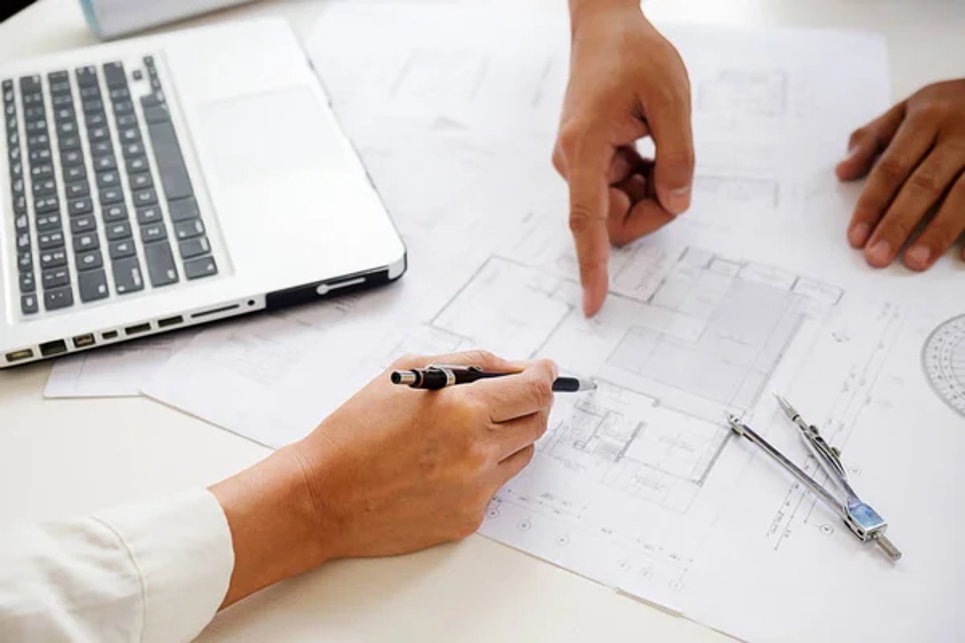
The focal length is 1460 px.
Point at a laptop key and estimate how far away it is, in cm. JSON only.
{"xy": [169, 161], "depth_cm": 98.4}
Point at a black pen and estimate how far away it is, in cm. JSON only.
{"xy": [470, 376], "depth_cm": 80.7}
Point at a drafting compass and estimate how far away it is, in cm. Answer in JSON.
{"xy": [835, 473], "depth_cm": 80.3}
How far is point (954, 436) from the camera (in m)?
0.823
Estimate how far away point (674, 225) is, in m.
0.978
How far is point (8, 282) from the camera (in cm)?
89.7
